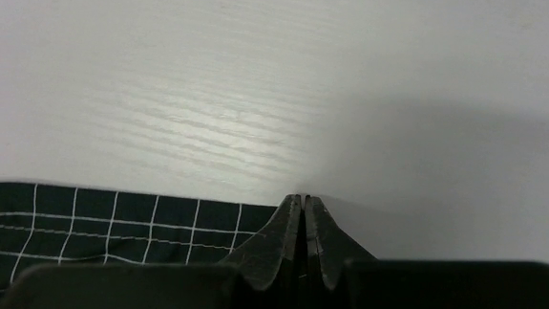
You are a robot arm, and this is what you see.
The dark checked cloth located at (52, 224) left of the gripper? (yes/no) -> yes
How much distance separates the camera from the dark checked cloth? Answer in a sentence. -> In camera coordinates, the dark checked cloth has a depth of 15.4 centimeters.
